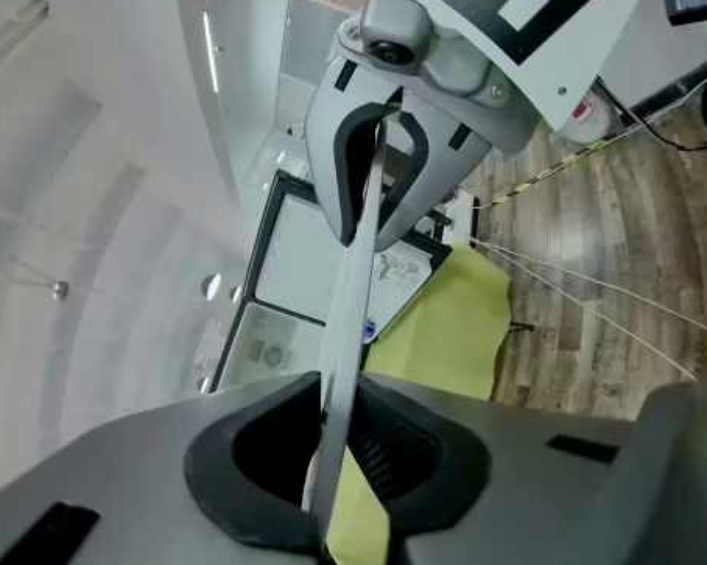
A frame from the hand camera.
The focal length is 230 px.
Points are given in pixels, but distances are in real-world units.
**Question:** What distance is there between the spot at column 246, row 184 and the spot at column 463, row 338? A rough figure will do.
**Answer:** The distance from the spot at column 246, row 184 to the spot at column 463, row 338 is 149 inches.

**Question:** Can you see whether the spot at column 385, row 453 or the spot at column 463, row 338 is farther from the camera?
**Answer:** Checking the spot at column 385, row 453 against the spot at column 463, row 338, the farther from the camera turns out to be the spot at column 463, row 338.

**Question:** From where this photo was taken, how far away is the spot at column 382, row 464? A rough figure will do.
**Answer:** The estimated depth of the spot at column 382, row 464 from the camera is 3 inches.

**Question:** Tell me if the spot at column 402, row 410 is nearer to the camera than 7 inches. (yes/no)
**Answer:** yes

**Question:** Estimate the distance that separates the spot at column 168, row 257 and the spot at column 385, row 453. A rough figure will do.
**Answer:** A straight line from the spot at column 168, row 257 to the spot at column 385, row 453 would be 181 inches long.

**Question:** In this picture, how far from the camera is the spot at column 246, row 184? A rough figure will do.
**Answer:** The spot at column 246, row 184 lies at roughly 132 inches from the camera.

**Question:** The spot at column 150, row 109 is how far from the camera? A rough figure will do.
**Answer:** From the viewpoint of this photo, the spot at column 150, row 109 is 60 inches away.

